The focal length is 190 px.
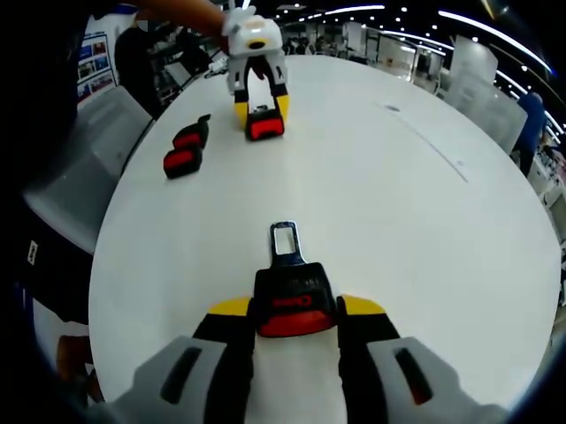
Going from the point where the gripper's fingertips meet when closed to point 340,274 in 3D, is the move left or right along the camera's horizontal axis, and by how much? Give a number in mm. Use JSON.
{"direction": "right", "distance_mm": 34}

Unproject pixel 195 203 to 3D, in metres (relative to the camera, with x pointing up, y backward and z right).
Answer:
(0.014, -0.184, -0.103)

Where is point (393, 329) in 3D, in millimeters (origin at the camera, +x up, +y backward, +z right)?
(-49, -61, 45)

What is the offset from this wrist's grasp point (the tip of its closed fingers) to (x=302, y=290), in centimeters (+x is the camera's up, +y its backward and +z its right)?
(1.7, 1.9, 0.3)

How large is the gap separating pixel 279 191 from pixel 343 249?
0.284 feet

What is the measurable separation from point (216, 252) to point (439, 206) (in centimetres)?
24.6

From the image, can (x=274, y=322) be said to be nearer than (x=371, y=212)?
Yes

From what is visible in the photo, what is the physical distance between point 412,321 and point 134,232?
292mm

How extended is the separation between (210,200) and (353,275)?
0.16 m

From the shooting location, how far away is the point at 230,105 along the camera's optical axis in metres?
0.36

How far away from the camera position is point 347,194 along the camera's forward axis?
18.2 centimetres

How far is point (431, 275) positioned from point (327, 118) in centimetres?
28.4

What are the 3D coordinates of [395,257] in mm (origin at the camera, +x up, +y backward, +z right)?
(-36, -139, 90)

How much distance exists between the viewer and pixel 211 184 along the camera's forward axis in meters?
0.20

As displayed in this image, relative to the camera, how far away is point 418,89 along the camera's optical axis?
1.962 ft

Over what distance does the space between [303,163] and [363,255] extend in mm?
126

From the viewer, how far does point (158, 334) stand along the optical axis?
4.02 inches

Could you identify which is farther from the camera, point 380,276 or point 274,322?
point 380,276

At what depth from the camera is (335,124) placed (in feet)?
0.91

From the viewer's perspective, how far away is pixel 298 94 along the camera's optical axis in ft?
1.27

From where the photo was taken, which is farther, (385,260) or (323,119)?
(323,119)

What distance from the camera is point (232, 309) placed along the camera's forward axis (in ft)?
0.27

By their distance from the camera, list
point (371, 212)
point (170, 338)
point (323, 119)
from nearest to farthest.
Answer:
1. point (170, 338)
2. point (371, 212)
3. point (323, 119)

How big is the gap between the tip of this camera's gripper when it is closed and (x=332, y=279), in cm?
3.2

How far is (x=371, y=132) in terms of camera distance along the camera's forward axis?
261 millimetres

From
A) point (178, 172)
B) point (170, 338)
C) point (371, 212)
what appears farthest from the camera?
point (178, 172)

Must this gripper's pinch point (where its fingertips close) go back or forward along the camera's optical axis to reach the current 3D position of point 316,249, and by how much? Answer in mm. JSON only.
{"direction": "forward", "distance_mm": 23}
